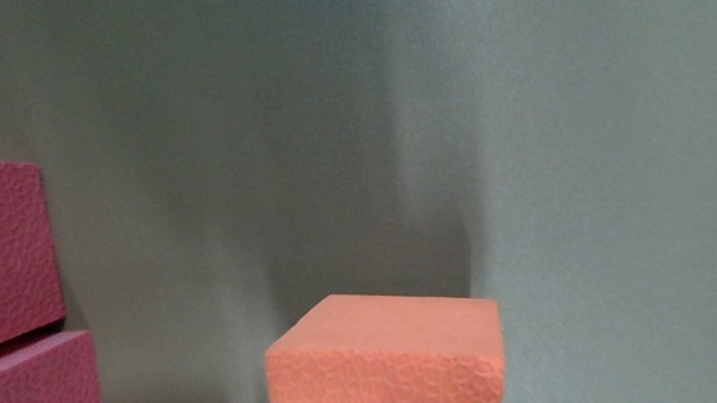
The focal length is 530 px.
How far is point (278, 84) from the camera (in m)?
0.205
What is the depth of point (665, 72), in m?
0.211
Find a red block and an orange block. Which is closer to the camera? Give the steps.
Red block: at (22, 288), depth ~ 18.5 cm
Orange block: at (387, 384), depth ~ 12.6 cm
Depths: 12.6 < 18.5
Answer: orange block
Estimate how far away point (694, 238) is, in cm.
21.6
